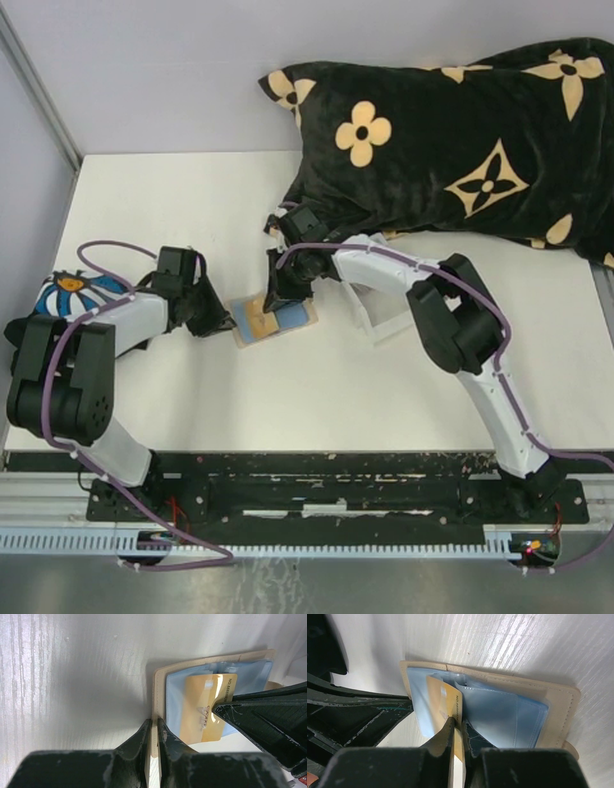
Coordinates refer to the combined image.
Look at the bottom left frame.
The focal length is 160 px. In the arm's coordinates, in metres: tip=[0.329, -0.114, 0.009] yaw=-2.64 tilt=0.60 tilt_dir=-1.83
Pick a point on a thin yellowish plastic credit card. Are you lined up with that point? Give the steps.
Thin yellowish plastic credit card: at (202, 704)
Where the gripper would land if it went straight down: (153, 720)
Gap right in the image: about 0.052 m
Gap up in the image: about 0.009 m
Image right, in the arm's axes = (cos(yaw), sin(yaw)) = (cos(-2.64), sin(-2.64)) = (-0.877, -0.481)
Image up, in the arm's axes = (-sin(yaw), cos(yaw)) = (0.481, -0.877)
Move = gap right * image right + gap up * image up = 0.052 * (-0.877, -0.481) + 0.009 * (0.481, -0.877) = (-0.041, -0.033) m
Goal = tip + move = (0.329, -0.114) + (-0.041, -0.033) = (0.288, -0.147) m
Length of the move = sqrt((-0.041)^2 + (-0.033)^2) = 0.053 m
Lined up (within 0.02 m)? 0.053 >= 0.02, so no
